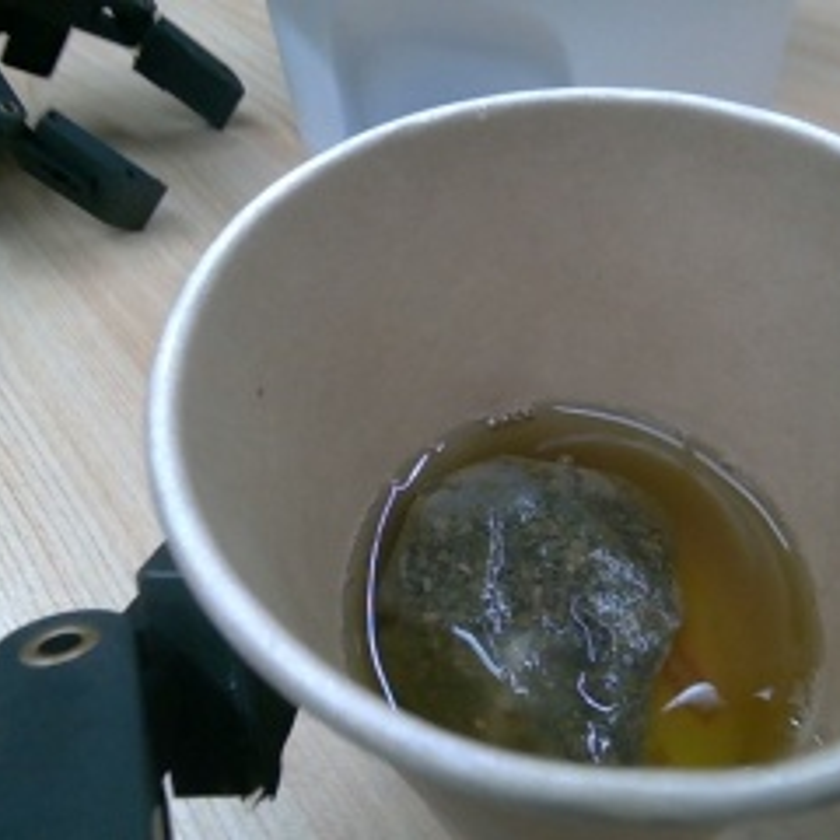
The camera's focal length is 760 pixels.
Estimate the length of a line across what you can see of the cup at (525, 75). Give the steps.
Actual size ≈ 15.9 cm
Edges: (285, 75), (775, 75)
Apparent size = 775 - 285 = 490 px
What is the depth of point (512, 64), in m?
0.207
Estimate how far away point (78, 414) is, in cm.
20.1
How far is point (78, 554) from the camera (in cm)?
17.0
